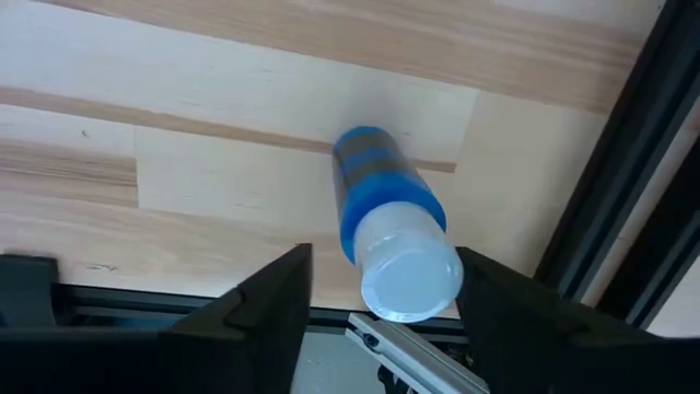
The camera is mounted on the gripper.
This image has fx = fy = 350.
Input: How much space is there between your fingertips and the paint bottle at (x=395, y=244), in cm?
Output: Around 2.2 centimetres.
